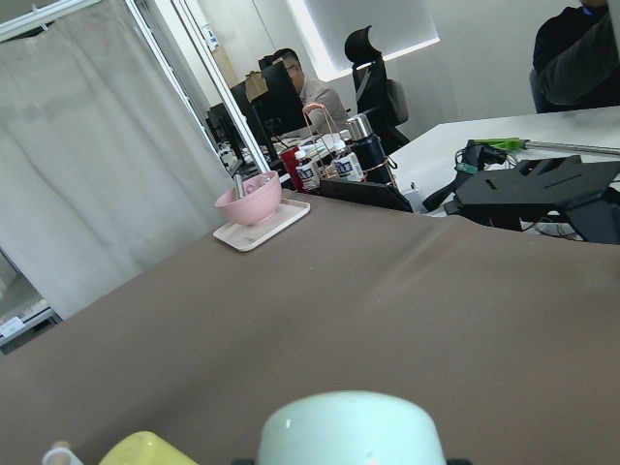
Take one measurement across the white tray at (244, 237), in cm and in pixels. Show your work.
Real size ≈ 26.0 cm
Edge pixels: (225, 242), (309, 206)
Apparent size = √((309 - 225)² + (242 - 206)²) = 91 px
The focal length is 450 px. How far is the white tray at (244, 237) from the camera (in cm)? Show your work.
Depth = focal length · real size / apparent size = 450 · 26.0 / 91 = 128.6 cm
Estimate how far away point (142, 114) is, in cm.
182.8
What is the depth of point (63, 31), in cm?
167.7
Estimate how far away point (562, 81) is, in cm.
110.9
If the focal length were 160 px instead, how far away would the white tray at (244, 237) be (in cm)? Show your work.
Depth = focal length · real size / apparent size = 160 · 26.0 / 91 = 45.7 cm
